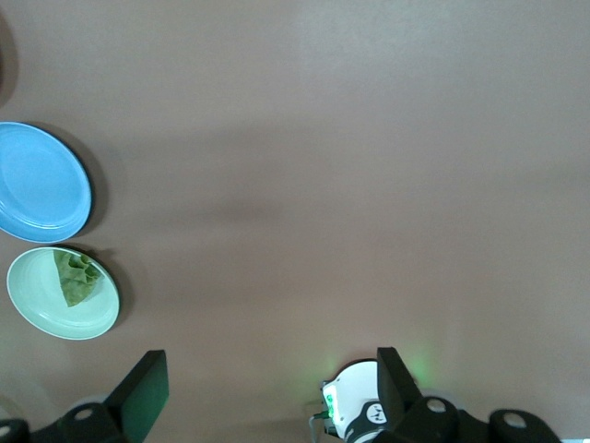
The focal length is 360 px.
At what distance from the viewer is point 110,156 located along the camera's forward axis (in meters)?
0.561

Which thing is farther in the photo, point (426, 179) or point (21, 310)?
point (21, 310)

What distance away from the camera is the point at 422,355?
693mm

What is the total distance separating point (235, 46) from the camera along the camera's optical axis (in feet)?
1.619

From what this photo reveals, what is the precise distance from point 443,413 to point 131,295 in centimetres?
66.9

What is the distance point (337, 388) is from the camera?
0.695 meters

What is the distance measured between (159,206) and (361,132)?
0.347m

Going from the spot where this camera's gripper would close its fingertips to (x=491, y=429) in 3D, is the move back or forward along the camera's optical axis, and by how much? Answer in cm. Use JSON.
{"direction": "back", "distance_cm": 6.7}

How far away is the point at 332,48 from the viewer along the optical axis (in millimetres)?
490

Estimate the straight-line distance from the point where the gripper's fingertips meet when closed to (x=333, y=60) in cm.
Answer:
44.3

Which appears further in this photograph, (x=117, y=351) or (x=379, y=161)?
(x=117, y=351)

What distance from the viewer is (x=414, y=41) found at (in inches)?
18.99

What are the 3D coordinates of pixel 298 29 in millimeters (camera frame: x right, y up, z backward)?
(1, 263, -482)

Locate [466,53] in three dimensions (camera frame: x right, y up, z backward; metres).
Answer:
(0.233, 0.232, -0.486)

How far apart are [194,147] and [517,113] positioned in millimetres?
482

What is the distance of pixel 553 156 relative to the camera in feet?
1.757

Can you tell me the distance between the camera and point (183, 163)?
1.841 ft

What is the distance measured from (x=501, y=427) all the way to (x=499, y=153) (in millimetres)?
535

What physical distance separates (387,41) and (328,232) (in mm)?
294

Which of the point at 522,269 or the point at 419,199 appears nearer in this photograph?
the point at 419,199

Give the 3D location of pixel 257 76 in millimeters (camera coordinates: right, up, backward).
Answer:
(-56, 209, -507)

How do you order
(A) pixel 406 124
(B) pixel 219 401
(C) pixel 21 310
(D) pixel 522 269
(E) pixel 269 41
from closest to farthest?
(E) pixel 269 41 → (A) pixel 406 124 → (D) pixel 522 269 → (C) pixel 21 310 → (B) pixel 219 401

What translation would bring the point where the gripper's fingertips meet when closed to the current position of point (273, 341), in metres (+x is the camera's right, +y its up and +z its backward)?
(-0.035, -0.169, -0.528)

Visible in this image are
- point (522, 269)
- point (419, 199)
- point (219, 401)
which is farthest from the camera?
point (219, 401)

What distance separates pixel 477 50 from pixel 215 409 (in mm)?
822

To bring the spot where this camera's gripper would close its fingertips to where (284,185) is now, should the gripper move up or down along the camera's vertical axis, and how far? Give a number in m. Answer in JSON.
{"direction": "up", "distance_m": 0.118}

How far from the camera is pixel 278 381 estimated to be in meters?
0.732
